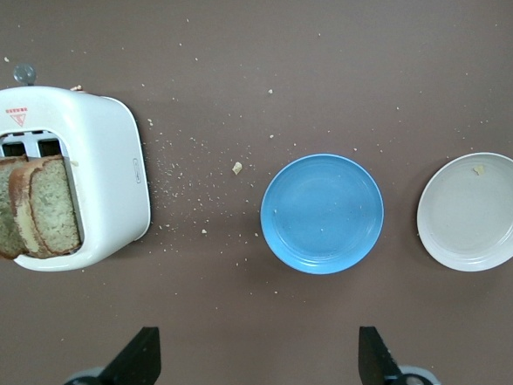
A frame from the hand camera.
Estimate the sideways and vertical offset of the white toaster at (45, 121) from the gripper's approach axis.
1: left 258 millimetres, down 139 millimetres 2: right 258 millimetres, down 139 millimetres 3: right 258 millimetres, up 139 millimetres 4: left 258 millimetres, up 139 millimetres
4
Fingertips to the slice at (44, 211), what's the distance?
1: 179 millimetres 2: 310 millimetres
2
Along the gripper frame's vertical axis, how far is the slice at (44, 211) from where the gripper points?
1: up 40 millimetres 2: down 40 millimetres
1
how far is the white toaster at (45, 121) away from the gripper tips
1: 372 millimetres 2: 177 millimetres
1
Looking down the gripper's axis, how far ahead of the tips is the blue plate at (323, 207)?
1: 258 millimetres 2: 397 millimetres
2
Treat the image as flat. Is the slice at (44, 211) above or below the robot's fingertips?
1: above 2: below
1
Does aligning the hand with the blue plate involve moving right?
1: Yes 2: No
1
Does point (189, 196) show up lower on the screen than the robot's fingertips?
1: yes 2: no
2
